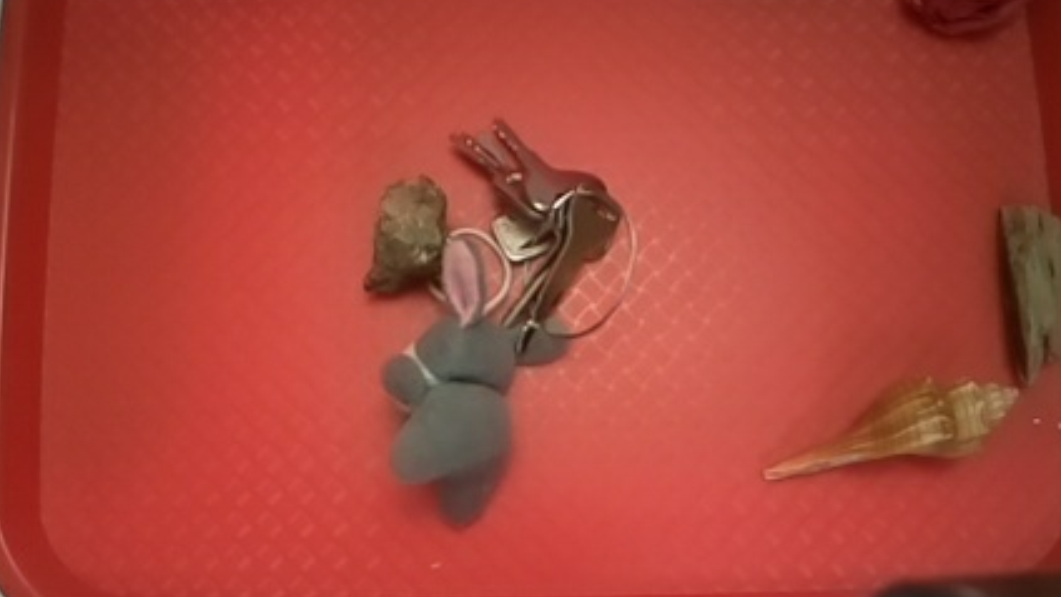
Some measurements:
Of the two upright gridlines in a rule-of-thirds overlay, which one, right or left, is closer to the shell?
right
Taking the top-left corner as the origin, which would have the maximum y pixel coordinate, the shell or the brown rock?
the shell
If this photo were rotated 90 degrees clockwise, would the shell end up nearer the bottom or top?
bottom
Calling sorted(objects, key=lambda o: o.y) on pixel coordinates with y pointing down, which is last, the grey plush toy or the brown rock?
the grey plush toy
